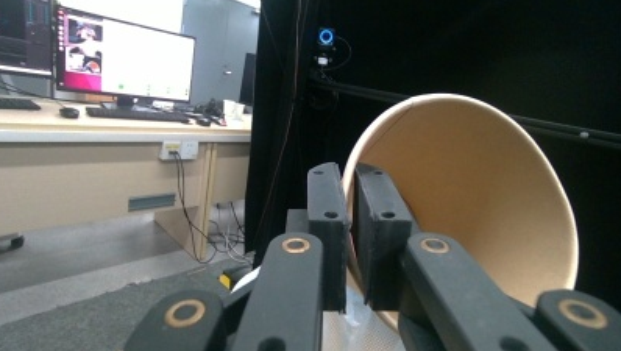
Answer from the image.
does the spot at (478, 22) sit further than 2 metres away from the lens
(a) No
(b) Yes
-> a
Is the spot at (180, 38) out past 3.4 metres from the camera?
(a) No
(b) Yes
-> a
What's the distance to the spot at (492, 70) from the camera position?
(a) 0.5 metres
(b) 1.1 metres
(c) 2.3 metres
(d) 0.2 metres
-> b
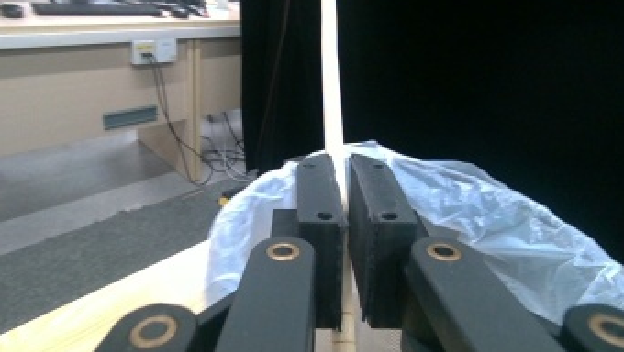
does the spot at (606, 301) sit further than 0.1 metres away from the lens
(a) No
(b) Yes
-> b
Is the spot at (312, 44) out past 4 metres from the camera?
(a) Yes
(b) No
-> b
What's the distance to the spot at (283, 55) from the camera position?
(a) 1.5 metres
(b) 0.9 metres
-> a
